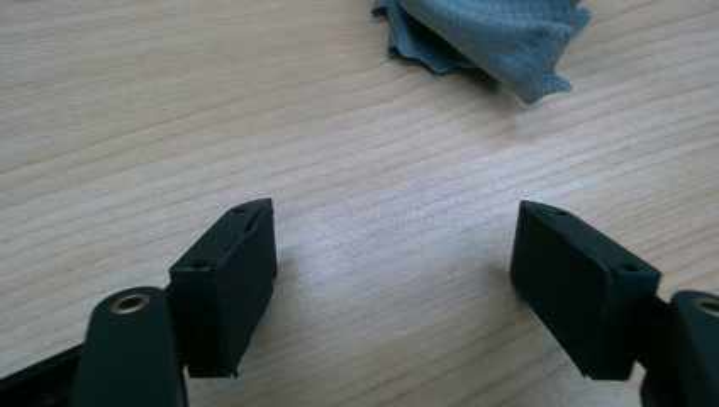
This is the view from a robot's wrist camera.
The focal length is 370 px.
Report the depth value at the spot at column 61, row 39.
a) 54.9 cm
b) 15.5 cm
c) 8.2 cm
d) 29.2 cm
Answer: b)
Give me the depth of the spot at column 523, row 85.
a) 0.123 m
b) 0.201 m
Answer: a)
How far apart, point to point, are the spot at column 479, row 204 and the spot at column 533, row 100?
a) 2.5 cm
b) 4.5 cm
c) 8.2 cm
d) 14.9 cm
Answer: b)
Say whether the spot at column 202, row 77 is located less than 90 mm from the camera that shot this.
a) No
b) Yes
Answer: a)
